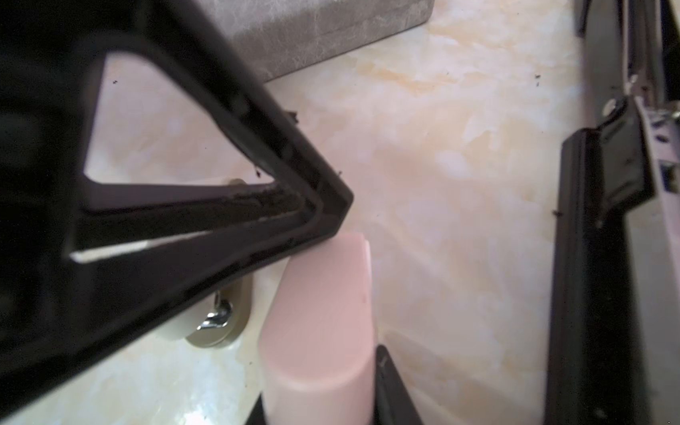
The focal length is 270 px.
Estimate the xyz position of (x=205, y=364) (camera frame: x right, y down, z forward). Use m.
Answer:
(-0.055, 0.058, 0.107)

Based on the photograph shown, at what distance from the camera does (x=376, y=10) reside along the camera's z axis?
16.7 centimetres

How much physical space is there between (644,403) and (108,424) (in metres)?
0.175

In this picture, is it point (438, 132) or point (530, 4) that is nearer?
point (438, 132)

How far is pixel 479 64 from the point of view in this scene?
163 millimetres

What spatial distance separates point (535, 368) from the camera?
9.4cm

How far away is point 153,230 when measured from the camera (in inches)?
2.64

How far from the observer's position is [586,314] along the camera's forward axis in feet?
0.303

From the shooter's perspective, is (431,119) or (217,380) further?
(431,119)

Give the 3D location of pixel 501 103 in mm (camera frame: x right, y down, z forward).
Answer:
(87, -55, 147)

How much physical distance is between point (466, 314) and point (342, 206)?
0.219 feet

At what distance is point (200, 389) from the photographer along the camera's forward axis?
0.104 m

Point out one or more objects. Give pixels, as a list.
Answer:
- flat pink-tinted strip (322,303)

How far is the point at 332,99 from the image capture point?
16.7 cm

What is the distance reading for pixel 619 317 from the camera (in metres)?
0.088

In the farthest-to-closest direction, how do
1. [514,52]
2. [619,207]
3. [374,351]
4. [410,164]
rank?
1. [514,52]
2. [410,164]
3. [619,207]
4. [374,351]

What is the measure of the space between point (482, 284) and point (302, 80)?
0.504ft

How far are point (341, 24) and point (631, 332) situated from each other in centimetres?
18.6
